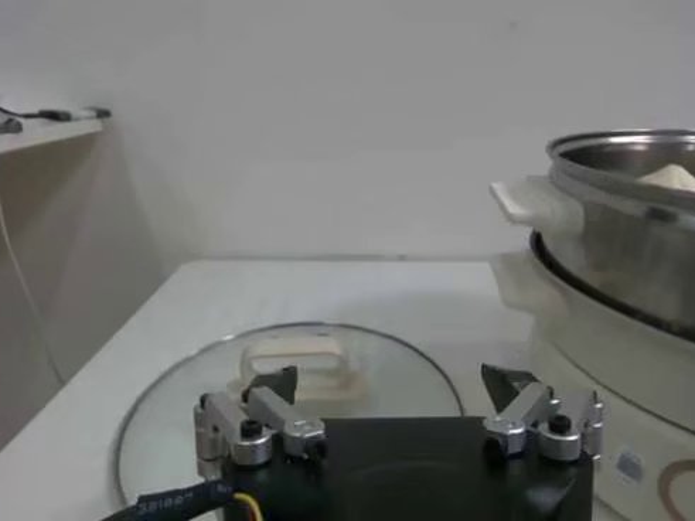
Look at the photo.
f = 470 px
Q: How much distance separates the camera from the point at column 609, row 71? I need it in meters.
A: 0.581 meters
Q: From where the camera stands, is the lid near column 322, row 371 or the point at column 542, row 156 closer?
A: the lid near column 322, row 371
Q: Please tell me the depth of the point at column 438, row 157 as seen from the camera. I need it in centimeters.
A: 64.4 centimeters
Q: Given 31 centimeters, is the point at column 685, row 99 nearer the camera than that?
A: no
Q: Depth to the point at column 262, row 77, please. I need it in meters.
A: 0.620 meters
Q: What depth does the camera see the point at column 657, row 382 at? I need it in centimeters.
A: 24.1 centimeters
